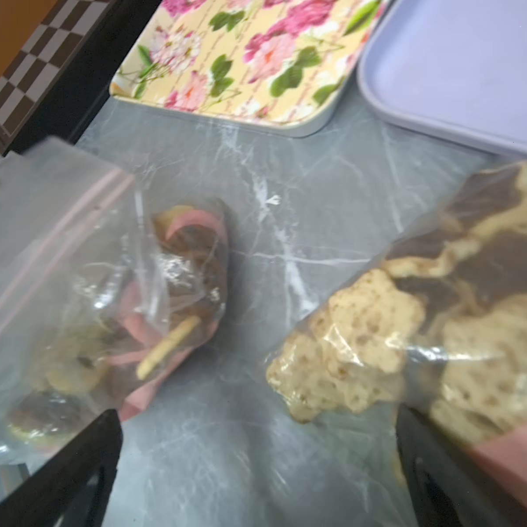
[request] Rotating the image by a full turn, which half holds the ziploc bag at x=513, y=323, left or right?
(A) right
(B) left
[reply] A
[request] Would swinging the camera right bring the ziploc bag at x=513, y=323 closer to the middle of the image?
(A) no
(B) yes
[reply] B
